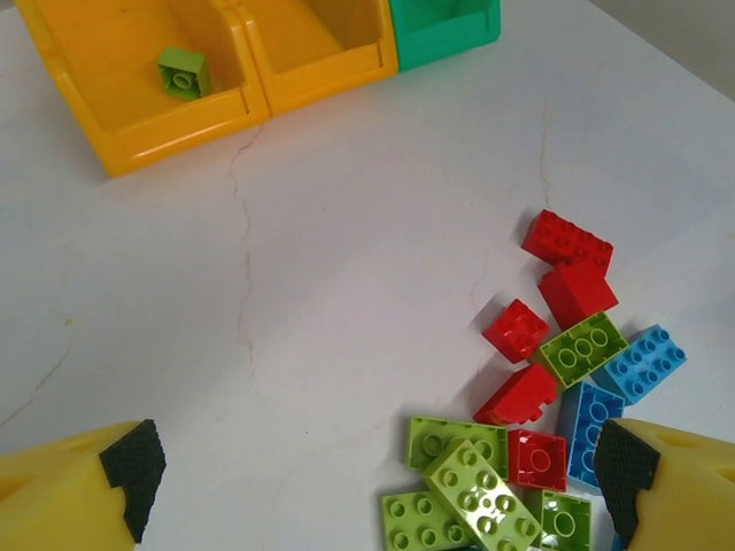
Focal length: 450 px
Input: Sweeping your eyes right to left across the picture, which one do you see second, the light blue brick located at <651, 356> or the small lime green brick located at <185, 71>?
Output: the small lime green brick
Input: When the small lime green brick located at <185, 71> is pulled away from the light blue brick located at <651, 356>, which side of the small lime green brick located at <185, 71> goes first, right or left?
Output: left
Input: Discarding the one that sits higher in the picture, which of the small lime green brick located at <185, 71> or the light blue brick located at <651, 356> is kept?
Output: the light blue brick
